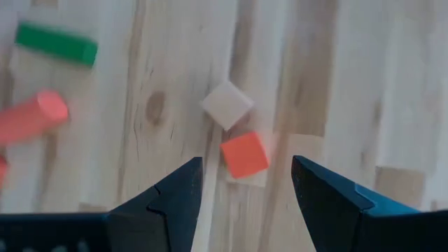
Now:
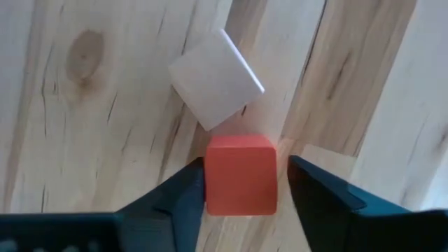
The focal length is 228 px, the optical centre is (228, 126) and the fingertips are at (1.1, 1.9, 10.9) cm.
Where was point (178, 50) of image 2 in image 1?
[205, 91]
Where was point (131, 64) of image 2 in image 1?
[180, 105]
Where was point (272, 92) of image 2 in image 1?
[262, 106]
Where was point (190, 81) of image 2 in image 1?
[214, 105]
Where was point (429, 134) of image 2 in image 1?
[367, 110]
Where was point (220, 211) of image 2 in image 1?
[239, 174]
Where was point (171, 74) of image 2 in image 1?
[203, 105]
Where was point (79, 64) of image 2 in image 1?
[152, 111]
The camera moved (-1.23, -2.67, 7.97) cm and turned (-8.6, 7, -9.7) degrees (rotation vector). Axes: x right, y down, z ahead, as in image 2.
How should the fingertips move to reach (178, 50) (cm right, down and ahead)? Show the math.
Same point in image 1: (205, 91)
Lens distortion: small
Without the rotation = (205, 91) rotated by (8.6, -7, 9.7) degrees = (185, 48)
Shift in x = 185 − 178 = 7 px, too small to triangulate
Depth ≈ 11.7 cm
Right of the camera = (x − centre x) × depth ÷ focal length = (178 − 228) × 11.7 ÷ 228 = -2.6 cm
Down from the camera = (y − centre y) × depth ÷ focal length = (50 − 126) × 11.7 ÷ 228 = -3.9 cm
From the fingertips = (right, down, depth) − fingertips = (-2.6, -3.9, 11.7) − (1.1, 1.9, 10.9) = (-3.7, -5.8, 0.8) cm
Is that point where the fingertips would close? no
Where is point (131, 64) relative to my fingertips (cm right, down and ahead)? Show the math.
Same point in image 1: (180, 105)
Lens distortion: small
Without the rotation = (180, 105) rotated by (8.6, -7, 9.7) degrees = (156, 58)
Shift in x = 156 − 131 = 25 px
Pixels from centre = 156 − 228 = -72 px
Depth = (focal length × move right − pixels from centre × move ahead) ÷ shift = (228 × (-1.23) − (-72) × 7.97) ÷ 25 = (-280.44 − (-573.84)) ÷ 25 = 293.4 ÷ 25 = 11.7 cm
Right of the camera = (x − centre x) × depth ÷ focal length = (131 − 228) × 11.7 ÷ 228 = -5.0 cm
Down from the camera = (y − centre y) × depth ÷ focal length = (64 − 126) × 11.7 ÷ 228 = -3.2 cm
From the fingertips = (right, down, depth) − fingertips = (-5.0, -3.2, 11.7) − (1.1, 1.9, 10.9) = (-6.1, -5.1, 0.8) cm
Is that point where the fingertips would close? no
